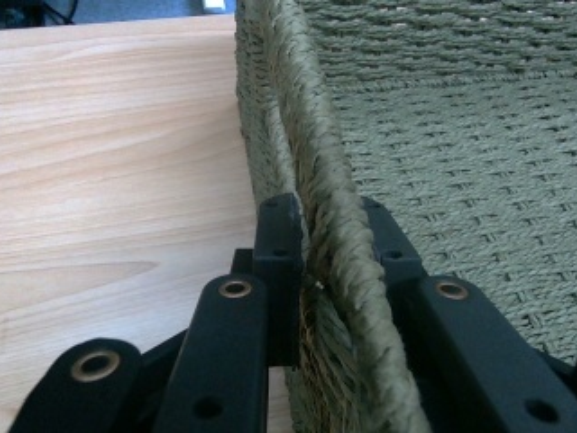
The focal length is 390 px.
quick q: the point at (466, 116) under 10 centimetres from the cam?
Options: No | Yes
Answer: No
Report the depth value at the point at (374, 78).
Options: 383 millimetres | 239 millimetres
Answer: 239 millimetres
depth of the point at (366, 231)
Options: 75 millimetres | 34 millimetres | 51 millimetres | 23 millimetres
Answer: 75 millimetres
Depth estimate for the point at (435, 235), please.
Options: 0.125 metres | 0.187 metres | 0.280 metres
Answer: 0.187 metres
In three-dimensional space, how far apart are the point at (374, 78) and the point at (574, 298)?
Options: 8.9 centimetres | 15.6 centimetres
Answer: 15.6 centimetres
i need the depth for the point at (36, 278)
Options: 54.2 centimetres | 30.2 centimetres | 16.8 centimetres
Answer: 16.8 centimetres
